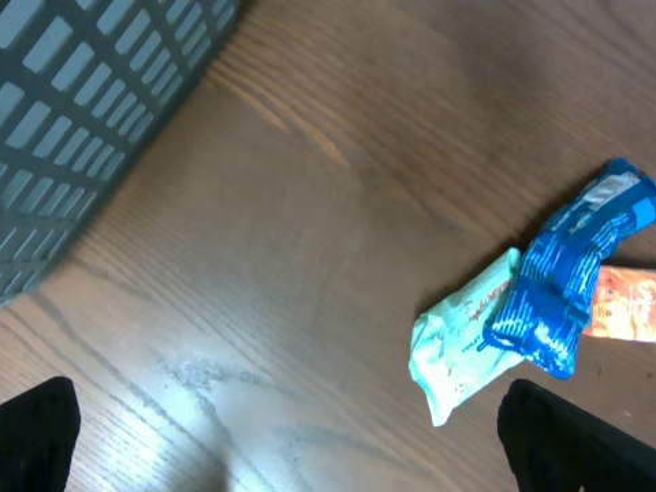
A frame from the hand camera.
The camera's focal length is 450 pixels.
- Compute the lateral displacement of the pale green packet seen at x=457, y=362 from the center of the fingertips.
- Right 12.6 cm
- How far in front of the end effector tip, along its axis, is the pale green packet seen at x=457, y=362?
- 18.4 cm
